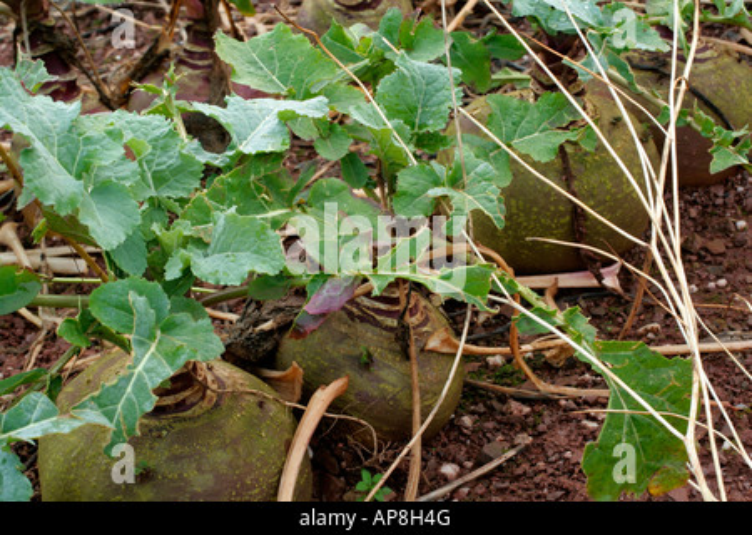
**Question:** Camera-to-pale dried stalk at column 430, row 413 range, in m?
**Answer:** 0.799

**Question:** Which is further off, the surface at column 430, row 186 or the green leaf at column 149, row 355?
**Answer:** surface at column 430, row 186

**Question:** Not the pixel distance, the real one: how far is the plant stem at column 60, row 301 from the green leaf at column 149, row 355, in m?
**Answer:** 0.093

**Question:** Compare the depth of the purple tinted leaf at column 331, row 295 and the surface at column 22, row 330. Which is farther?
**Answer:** surface at column 22, row 330

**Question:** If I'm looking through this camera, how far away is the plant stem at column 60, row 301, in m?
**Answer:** 0.705

